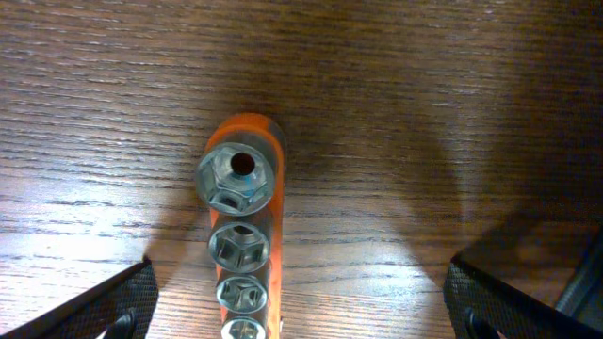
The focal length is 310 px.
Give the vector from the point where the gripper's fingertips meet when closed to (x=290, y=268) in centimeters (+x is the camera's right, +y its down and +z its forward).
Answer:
(-0.3, -0.3, 0.1)

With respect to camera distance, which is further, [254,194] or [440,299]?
[440,299]

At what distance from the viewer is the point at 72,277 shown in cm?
9.8

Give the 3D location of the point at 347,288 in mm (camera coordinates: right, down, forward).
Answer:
(15, 38, 99)

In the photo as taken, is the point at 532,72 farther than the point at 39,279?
No

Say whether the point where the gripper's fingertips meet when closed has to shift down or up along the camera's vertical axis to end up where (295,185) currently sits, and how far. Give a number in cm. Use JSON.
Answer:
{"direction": "up", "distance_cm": 3.0}

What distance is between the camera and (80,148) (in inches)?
3.18

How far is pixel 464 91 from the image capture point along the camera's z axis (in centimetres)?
7.5

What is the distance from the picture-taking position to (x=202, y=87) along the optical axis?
0.075 meters

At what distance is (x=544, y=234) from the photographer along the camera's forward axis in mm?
91

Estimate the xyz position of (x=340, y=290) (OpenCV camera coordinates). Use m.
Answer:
(0.012, 0.039, 0.100)

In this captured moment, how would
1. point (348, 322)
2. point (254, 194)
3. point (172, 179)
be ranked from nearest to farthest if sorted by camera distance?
point (254, 194) → point (172, 179) → point (348, 322)

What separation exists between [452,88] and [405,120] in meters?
0.013

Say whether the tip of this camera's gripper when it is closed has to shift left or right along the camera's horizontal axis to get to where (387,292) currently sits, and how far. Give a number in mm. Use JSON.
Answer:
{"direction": "right", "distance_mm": 29}

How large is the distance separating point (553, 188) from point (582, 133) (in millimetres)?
16

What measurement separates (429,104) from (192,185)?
66 mm

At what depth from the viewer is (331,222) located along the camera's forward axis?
89 millimetres

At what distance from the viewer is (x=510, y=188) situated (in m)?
0.085

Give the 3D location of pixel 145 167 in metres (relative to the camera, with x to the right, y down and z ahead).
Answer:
(-0.043, -0.001, 0.083)

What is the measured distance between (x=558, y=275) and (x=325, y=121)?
91 millimetres

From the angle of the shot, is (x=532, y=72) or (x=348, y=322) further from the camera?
(x=348, y=322)

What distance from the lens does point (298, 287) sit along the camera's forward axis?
9.9cm

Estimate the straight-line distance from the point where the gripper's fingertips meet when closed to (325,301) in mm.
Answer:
15

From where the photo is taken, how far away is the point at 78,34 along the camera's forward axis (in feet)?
0.228

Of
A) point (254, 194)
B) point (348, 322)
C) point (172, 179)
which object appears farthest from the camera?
point (348, 322)
